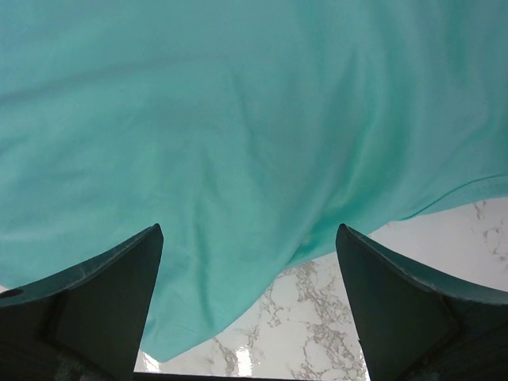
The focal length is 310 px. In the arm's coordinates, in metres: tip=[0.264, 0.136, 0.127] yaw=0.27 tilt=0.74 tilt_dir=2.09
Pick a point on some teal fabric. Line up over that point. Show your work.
Teal fabric: at (248, 126)
Where the gripper would land: (279, 195)
Offset right in the picture ≈ -0.026 m
Offset up in the picture ≈ 0.057 m
Picture right, in the arm's axes = (cos(yaw), sin(yaw)) = (cos(0.27), sin(0.27)) = (0.964, 0.267)
Picture up, in the arm's axes = (-sin(yaw), cos(yaw)) = (-0.267, 0.964)
Move = offset right · picture right + offset up · picture up = -0.026 · (0.964, 0.267) + 0.057 · (-0.267, 0.964) = (-0.040, 0.048) m
Goal = tip + move = (0.264, 0.136) + (-0.040, 0.048) = (0.224, 0.184) m
Distance to move = √((-0.040)² + 0.048²) = 0.062 m
Lined up to begin with (within 0.02 m)? 0.062 ≥ 0.02, so no
